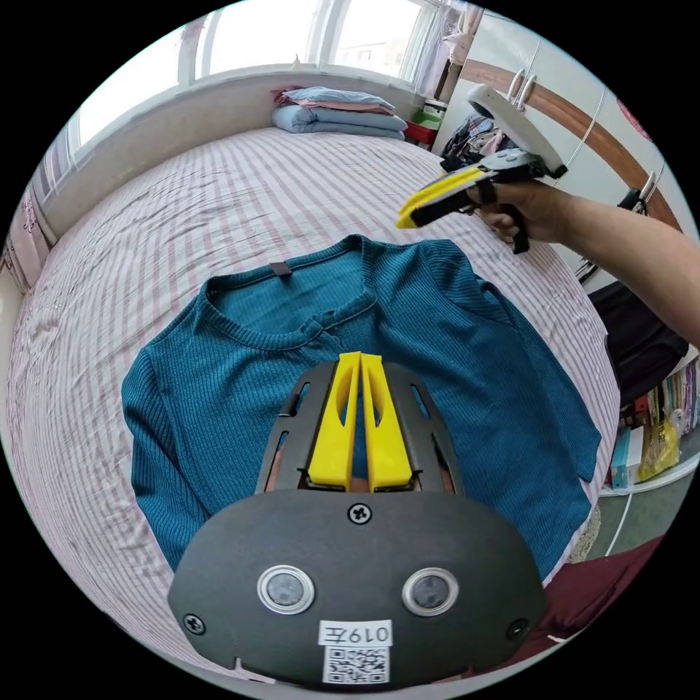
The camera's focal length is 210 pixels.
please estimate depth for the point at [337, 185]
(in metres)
0.475 metres
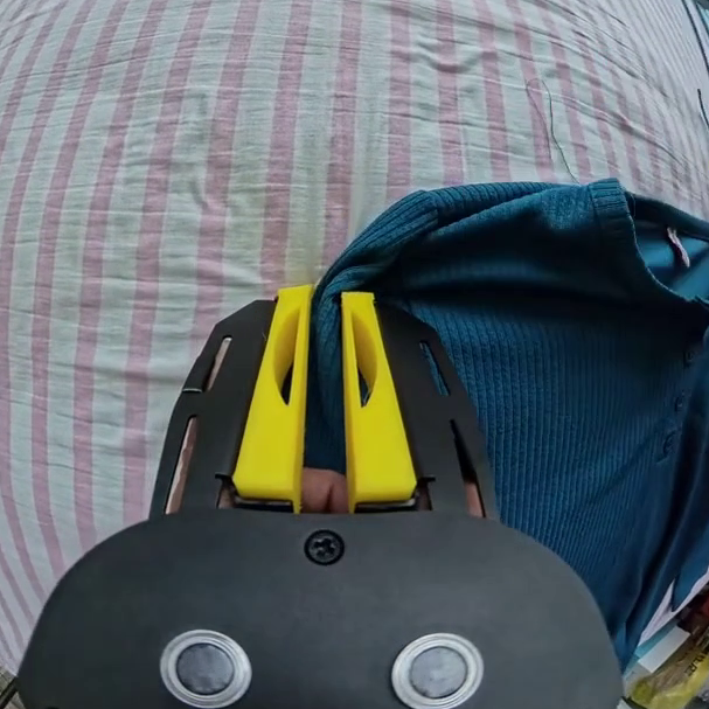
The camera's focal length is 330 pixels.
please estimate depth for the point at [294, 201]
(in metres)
0.203 metres
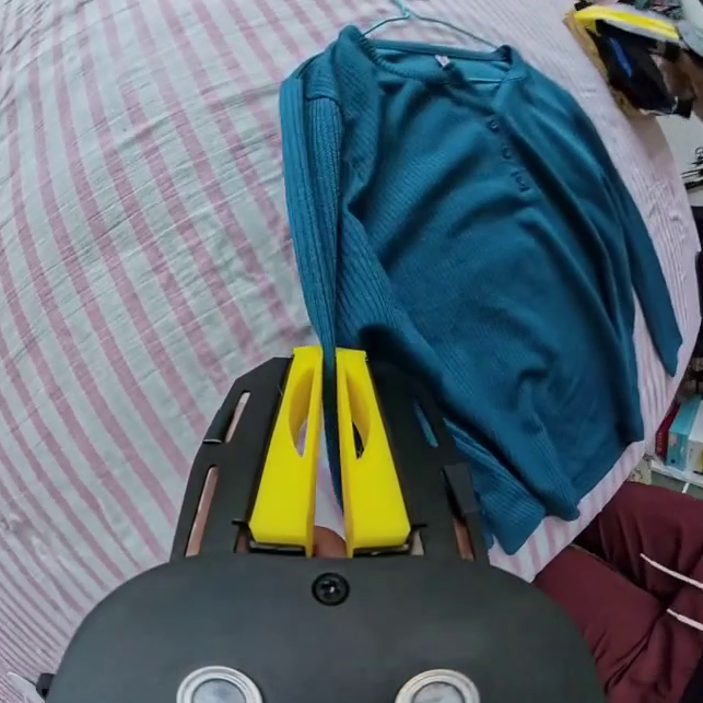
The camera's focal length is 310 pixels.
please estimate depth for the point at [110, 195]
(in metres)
0.248 metres
